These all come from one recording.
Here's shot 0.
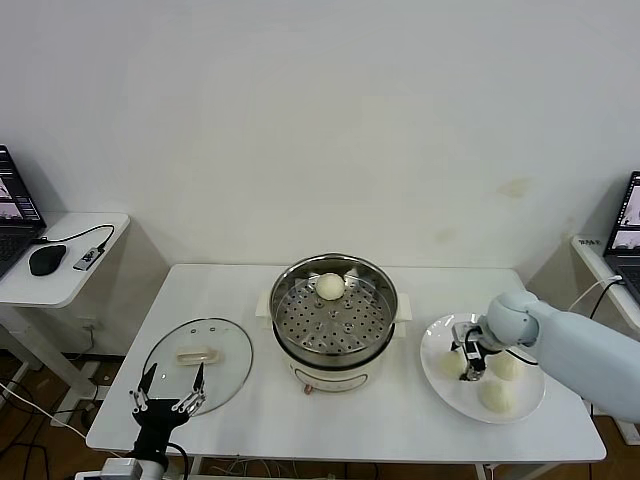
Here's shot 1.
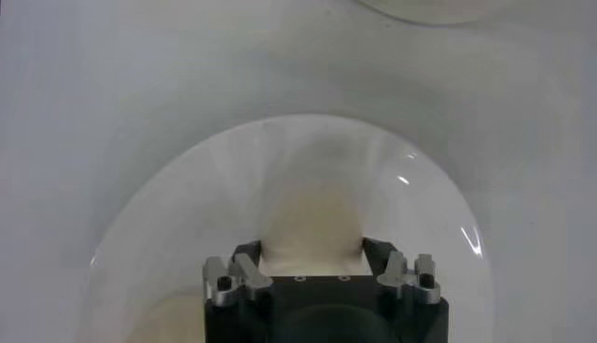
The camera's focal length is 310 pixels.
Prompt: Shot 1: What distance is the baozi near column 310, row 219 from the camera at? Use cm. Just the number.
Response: 23.2

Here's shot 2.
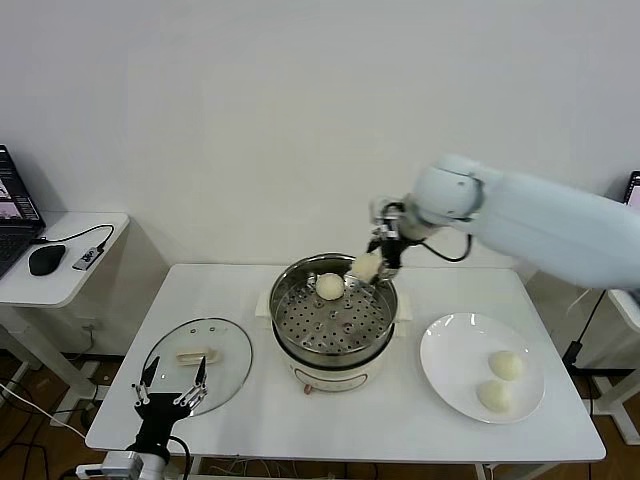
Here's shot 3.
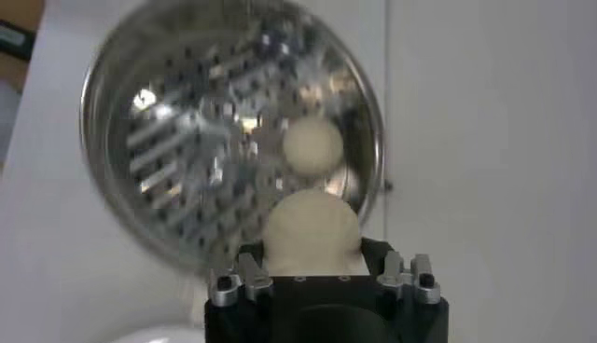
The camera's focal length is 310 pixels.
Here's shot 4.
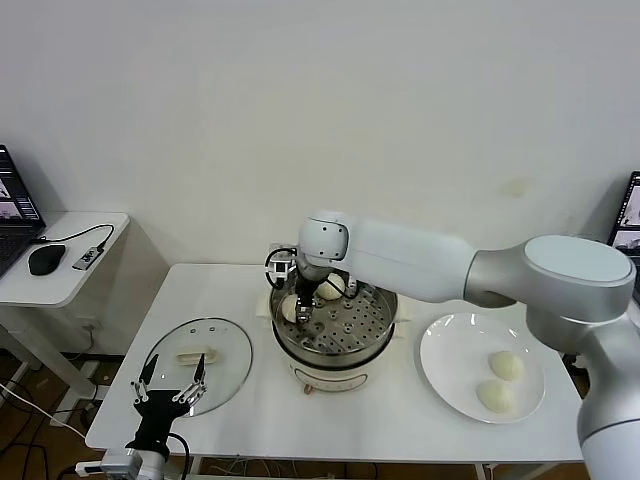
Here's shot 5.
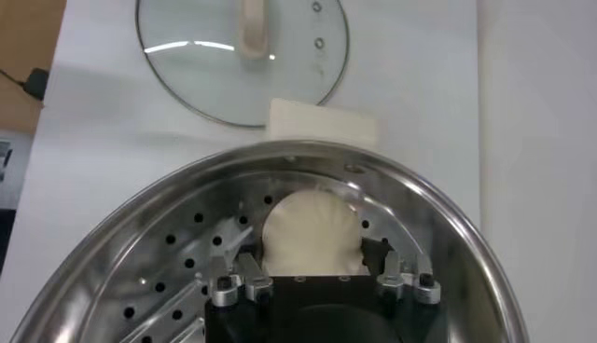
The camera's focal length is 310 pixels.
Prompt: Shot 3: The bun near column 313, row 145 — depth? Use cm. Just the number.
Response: 36.0

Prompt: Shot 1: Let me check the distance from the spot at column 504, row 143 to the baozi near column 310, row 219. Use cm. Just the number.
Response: 19.7

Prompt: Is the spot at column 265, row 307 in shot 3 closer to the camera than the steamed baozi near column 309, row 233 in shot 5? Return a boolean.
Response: true

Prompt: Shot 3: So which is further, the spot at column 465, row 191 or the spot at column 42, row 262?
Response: spot at column 465, row 191

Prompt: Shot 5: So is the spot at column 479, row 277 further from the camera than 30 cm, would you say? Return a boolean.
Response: false

